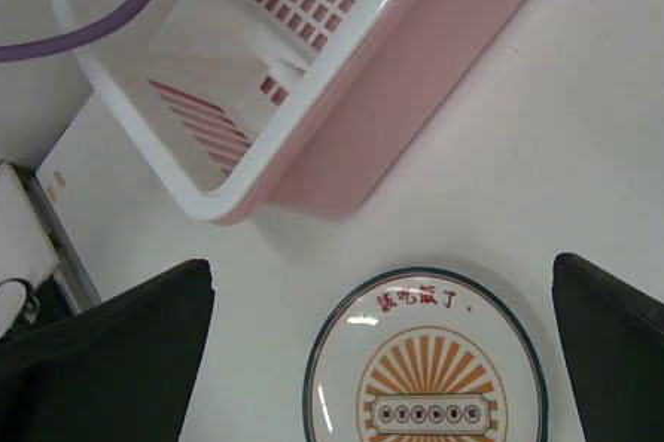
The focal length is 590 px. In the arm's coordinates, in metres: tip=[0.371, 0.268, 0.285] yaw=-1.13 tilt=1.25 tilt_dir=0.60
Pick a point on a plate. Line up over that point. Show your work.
Plate: at (426, 398)
Spot straight below the gripper: (574, 347)
Offset right in the picture ≈ -0.102 m
Offset up in the picture ≈ -0.028 m
Picture right, in the arm's axes = (cos(yaw), sin(yaw)) = (cos(-1.13), sin(-1.13)) = (0.427, -0.904)
Picture up, in the arm's axes = (-sin(yaw), cos(yaw)) = (0.904, 0.427)
Move = offset right × picture right + offset up × picture up = -0.102 × (0.427, -0.904) + (-0.028) × (0.904, 0.427) = (-0.069, 0.080) m
Goal = tip + move = (0.371, 0.268) + (-0.069, 0.080) = (0.302, 0.348) m
Distance to move = √((-0.069)² + 0.080²) = 0.106 m
Lined up before the move (within 0.02 m)? 0.106 ≥ 0.02, so no
